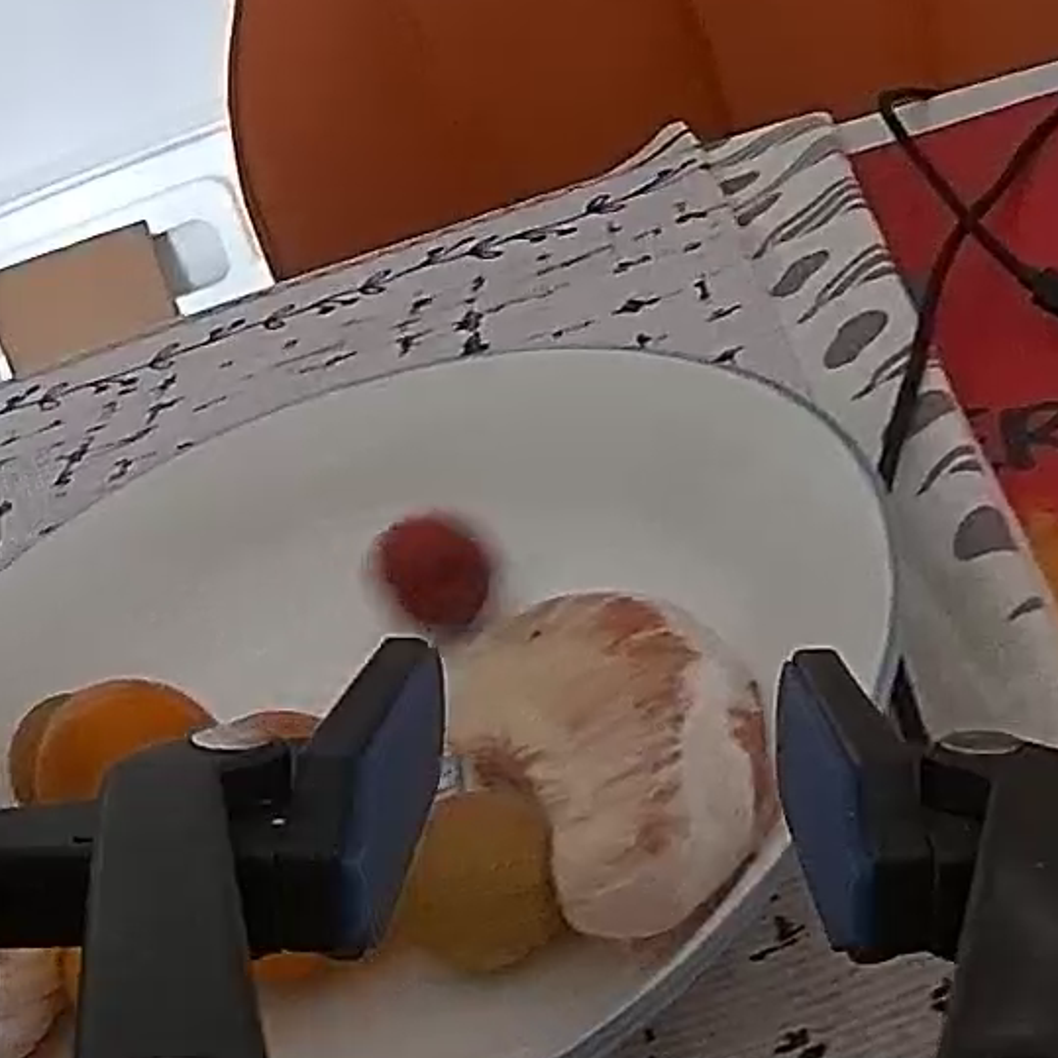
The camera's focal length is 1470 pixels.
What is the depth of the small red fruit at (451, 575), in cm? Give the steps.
True size ≈ 2.5 cm
Endpoints: (375, 575), (495, 575)
Size in the image = 495 − 375 = 120 px
Depth = focal length × true size ÷ size in the image = 1470 × 2.5 ÷ 120 = 30.6 cm
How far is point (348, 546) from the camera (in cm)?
31.2
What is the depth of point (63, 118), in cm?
172.5
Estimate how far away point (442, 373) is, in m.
0.323
